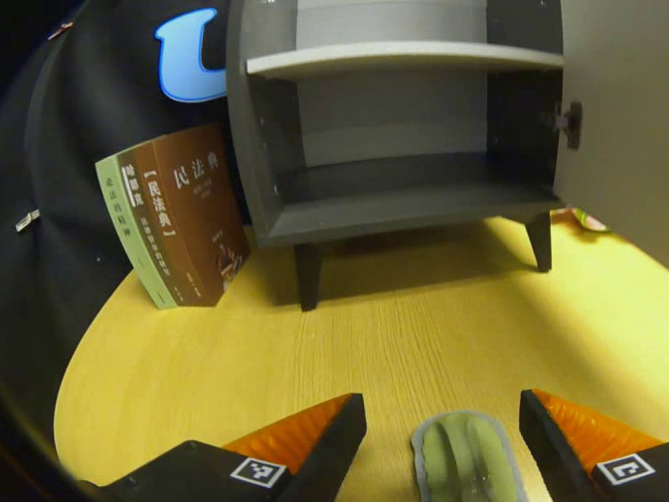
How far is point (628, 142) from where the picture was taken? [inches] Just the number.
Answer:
6.5
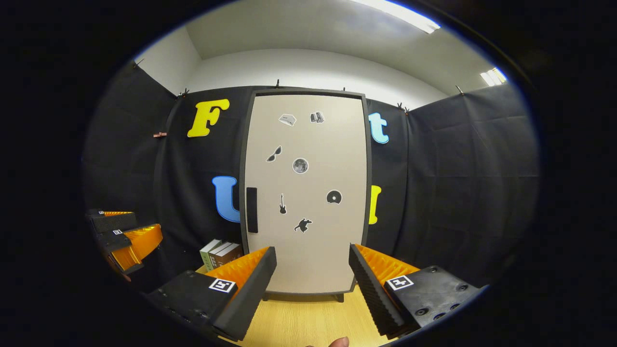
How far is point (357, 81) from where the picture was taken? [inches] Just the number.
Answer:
50.8
